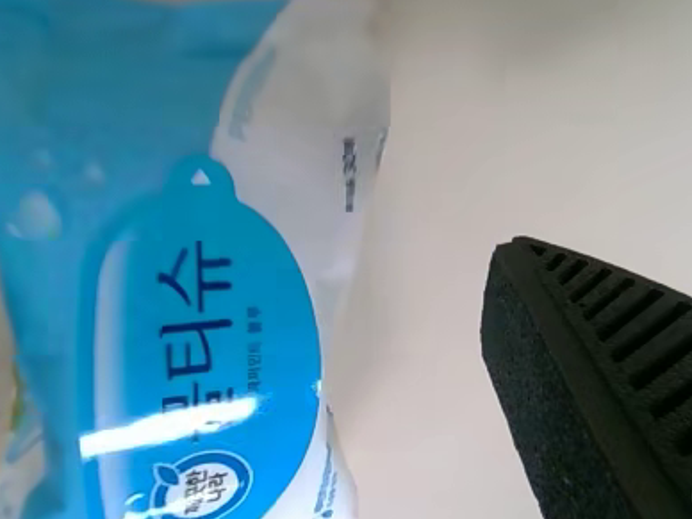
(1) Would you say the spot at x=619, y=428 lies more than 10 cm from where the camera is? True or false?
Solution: False
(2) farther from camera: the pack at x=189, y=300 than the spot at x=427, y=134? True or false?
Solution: False
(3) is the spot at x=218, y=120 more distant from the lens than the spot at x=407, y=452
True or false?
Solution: False
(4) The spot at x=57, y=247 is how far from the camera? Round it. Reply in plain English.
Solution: I'd say 11 cm.
